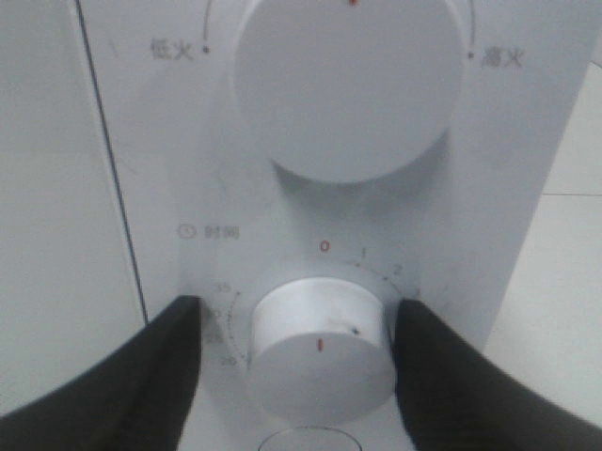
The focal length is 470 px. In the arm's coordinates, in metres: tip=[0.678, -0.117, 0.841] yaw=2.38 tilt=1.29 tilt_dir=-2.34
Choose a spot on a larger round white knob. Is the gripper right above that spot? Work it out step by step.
Larger round white knob: at (348, 85)
Spot straight below the gripper: (302, 330)
Offset right in the image ≈ 0.004 m
Offset up in the image ≈ -0.007 m, ignoring height (the point only appears above the landing spot because of the viewpoint)
Image right, in the arm's axes = (cos(yaw), sin(yaw)) = (cos(2.38), sin(2.38)) = (-0.724, 0.690)
Image up, in the arm's axes = (-sin(yaw), cos(yaw)) = (-0.690, -0.724)
Move = offset right × image right + offset up × image up = 0.004 × (-0.724, 0.690) + (-0.007) × (-0.690, -0.724) = (0.002, 0.008) m
New position = tip + move = (0.678, -0.117) + (0.002, 0.008) = (0.680, -0.109) m
Distance to move = √(0.002² + 0.008²) = 0.008 m
Lined up (within 0.02 m)? 0.008 < 0.02, so yes
